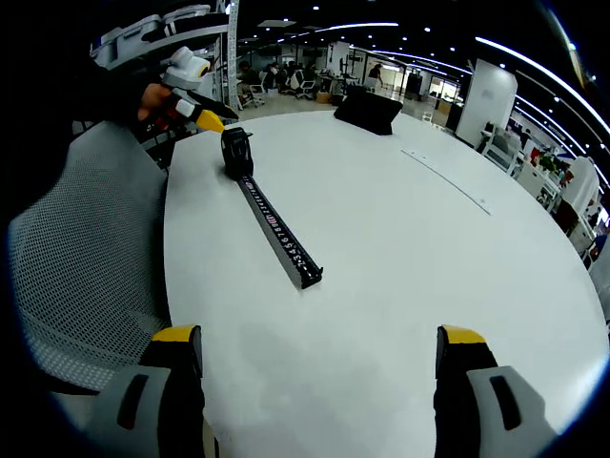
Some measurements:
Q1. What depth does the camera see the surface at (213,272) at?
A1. about 21.4 cm

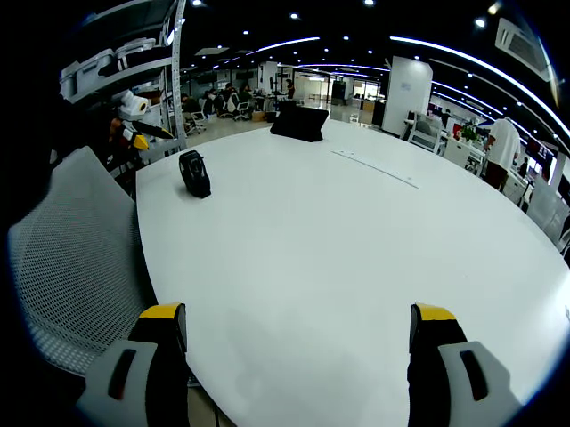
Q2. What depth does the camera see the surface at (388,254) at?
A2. about 25.8 cm

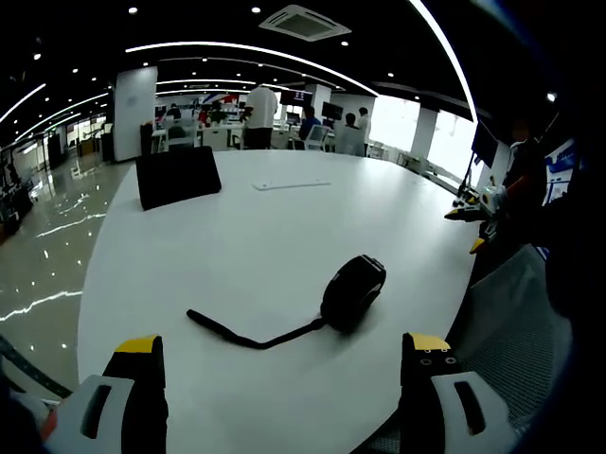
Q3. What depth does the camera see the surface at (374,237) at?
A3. about 42.5 cm

